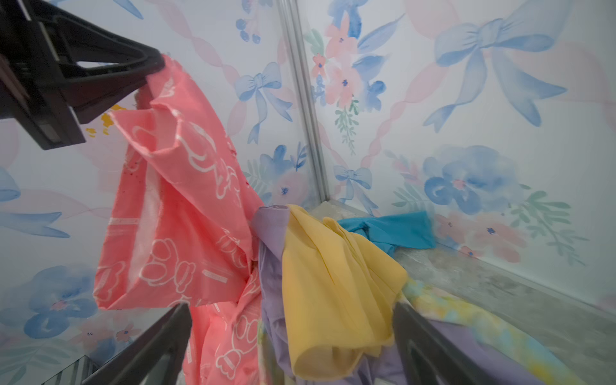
Operator: Please say if the cloth @ (437, 305) is on the left or right of the tool.
Robot: Right.
Operator: Ignoring left-right and up-down, how far ahead of the fingers along the gripper's pointing direction is the cloth @ (437, 305)?
Robot: 15.6 centimeters.
